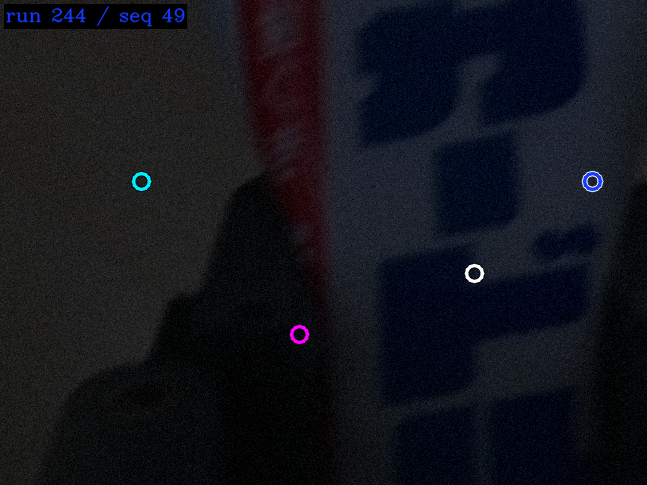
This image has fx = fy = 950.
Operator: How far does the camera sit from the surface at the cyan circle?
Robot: 17.4 inches.
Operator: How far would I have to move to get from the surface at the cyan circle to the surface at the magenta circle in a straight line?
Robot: 14.7 inches.
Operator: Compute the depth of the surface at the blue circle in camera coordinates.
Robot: 3.3 inches.
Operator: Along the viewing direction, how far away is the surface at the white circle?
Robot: 3.4 inches.
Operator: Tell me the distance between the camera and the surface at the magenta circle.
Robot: 3.1 inches.
